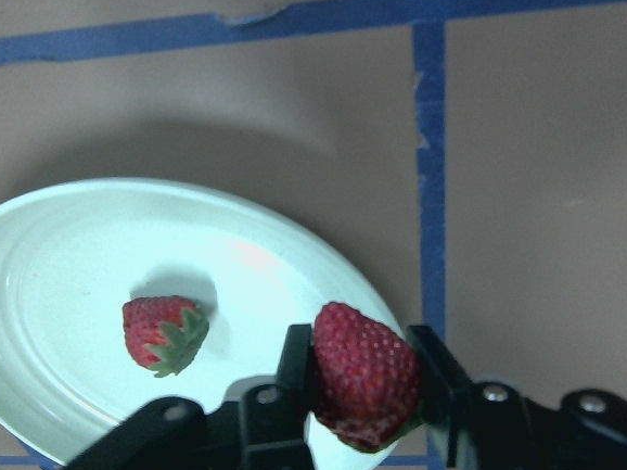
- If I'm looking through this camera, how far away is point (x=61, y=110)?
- 175 millimeters.
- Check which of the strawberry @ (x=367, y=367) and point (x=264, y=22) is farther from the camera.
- Point (x=264, y=22).
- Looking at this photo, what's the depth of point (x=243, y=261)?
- 193 millimeters.
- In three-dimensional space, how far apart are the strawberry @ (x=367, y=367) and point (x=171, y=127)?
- 105 millimeters.
